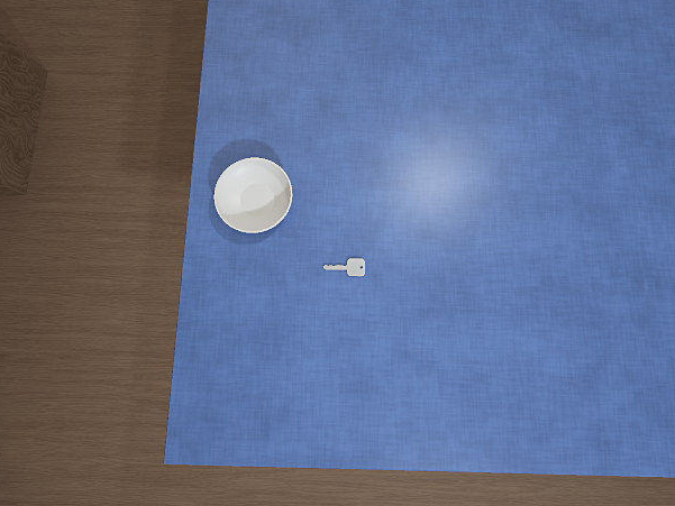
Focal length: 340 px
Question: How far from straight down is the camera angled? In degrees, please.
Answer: 8

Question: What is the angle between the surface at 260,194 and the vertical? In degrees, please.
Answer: 90

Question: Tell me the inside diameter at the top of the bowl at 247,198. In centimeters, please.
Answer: 10.6

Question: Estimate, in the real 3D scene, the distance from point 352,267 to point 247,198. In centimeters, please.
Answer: 18.5

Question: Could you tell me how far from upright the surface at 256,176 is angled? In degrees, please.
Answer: 63

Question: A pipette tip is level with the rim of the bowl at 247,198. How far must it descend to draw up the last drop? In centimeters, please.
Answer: 2.5

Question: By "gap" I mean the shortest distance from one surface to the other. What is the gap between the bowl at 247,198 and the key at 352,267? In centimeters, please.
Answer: 8.7

